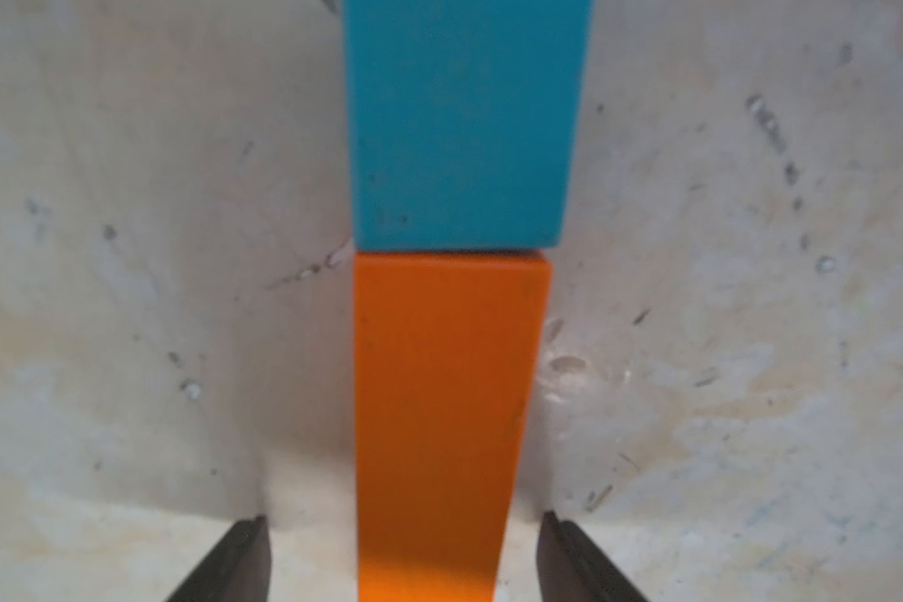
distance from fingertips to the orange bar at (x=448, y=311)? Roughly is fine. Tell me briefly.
The orange bar at (x=448, y=311) sits 6 cm from the gripper's fingertips.

